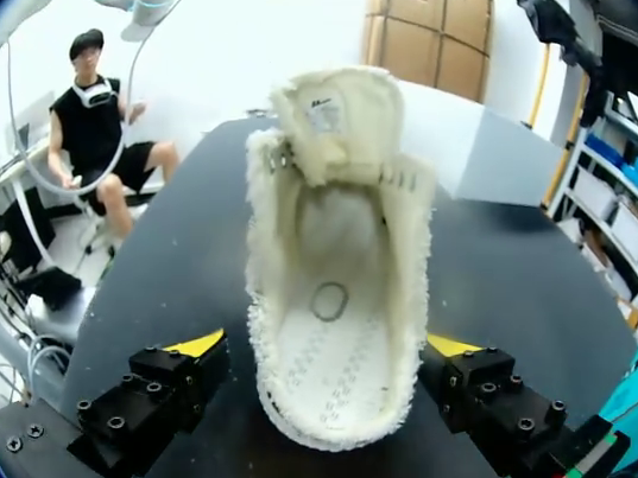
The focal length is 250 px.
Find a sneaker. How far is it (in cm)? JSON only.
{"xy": [335, 313], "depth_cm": 14.7}
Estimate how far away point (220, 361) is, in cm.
9.8
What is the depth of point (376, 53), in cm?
99.5
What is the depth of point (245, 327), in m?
0.14
